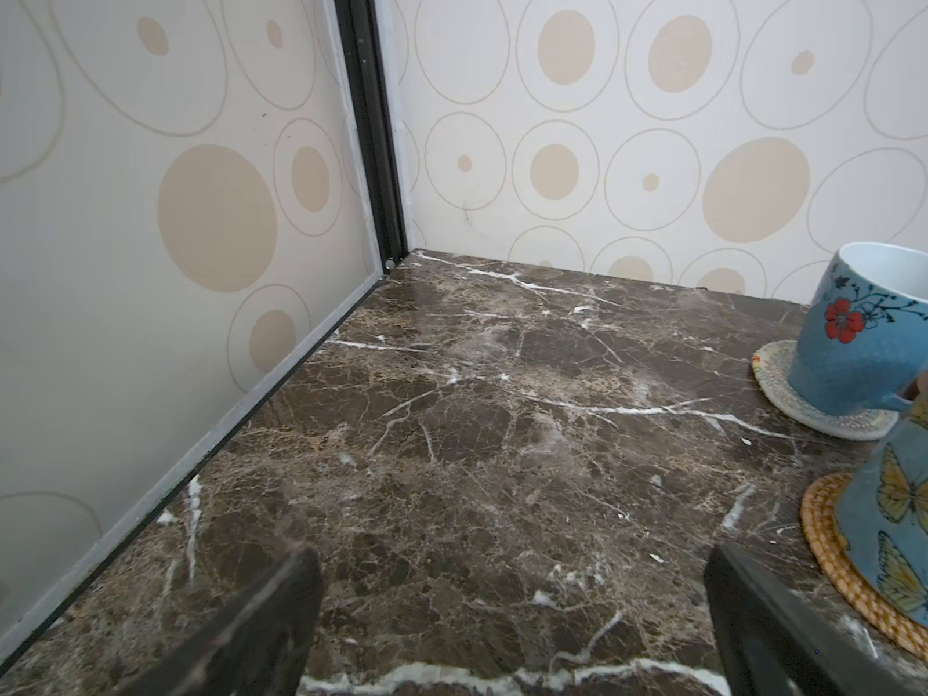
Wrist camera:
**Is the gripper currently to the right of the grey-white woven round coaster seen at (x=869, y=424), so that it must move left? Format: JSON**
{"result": false}

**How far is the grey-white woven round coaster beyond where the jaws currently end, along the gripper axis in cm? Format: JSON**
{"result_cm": 17.6}

